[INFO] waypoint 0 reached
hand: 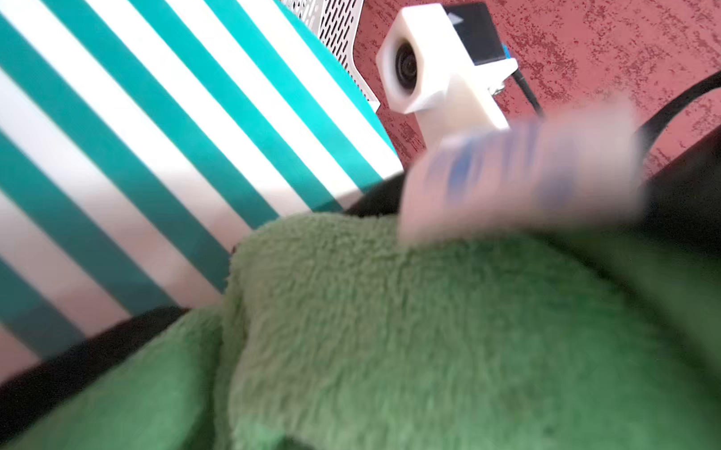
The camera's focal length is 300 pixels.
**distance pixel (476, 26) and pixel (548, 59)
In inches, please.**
About 18.5 inches

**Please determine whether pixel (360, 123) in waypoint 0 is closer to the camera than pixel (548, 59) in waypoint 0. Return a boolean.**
True

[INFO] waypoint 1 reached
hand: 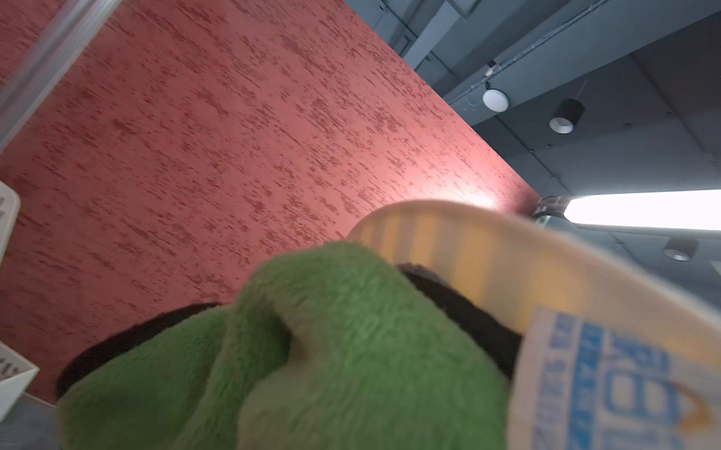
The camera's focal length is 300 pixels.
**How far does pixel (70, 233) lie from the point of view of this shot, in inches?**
About 23.0 inches

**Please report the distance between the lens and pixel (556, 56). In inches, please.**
About 80.6 inches

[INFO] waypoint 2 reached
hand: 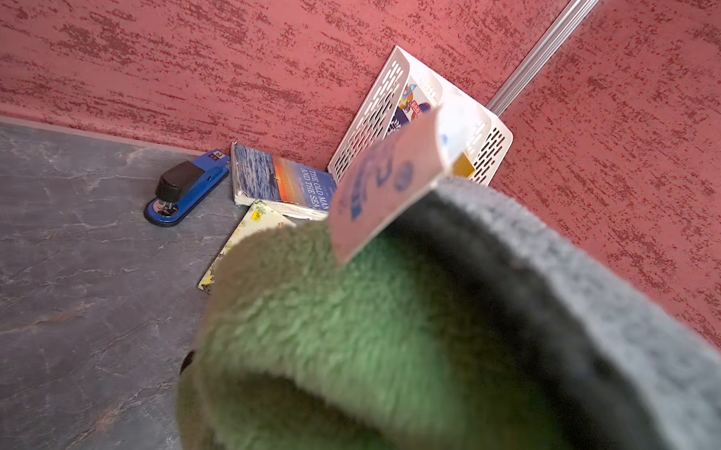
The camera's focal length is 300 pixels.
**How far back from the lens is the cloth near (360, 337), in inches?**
About 2.2 inches

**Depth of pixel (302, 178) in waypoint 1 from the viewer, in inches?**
About 26.6 inches

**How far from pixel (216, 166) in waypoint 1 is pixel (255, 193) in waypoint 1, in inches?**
About 3.6 inches

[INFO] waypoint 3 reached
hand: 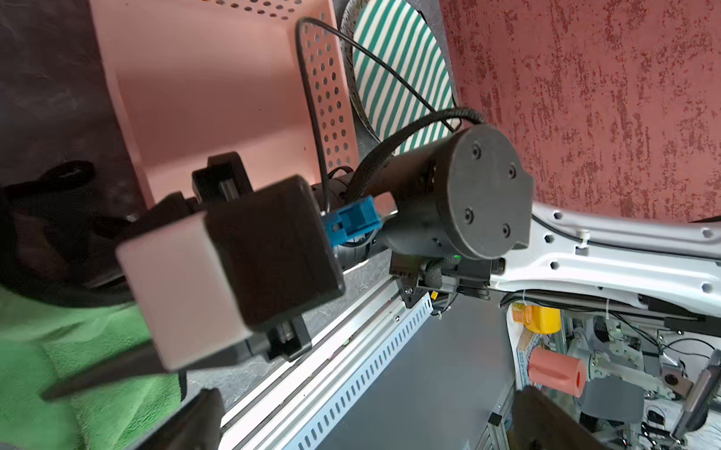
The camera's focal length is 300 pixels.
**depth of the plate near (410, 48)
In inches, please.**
About 20.1 inches

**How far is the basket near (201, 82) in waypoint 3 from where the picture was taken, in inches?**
About 12.4 inches

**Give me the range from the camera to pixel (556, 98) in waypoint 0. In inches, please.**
About 19.5 inches

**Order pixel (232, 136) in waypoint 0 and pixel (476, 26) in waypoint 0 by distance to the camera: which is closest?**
Pixel (232, 136) in waypoint 0

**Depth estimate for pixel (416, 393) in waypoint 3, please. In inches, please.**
About 21.8 inches

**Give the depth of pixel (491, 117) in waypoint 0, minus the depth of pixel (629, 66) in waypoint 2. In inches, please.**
-18.8 inches

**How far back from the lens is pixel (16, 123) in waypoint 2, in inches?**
About 14.9 inches

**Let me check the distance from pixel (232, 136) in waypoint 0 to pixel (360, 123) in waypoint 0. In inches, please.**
About 1.9 inches

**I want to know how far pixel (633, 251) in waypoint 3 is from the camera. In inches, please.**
About 8.2 inches

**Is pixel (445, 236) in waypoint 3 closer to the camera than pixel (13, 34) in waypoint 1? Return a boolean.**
True

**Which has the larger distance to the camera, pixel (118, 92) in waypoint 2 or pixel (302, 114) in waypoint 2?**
Pixel (302, 114) in waypoint 2

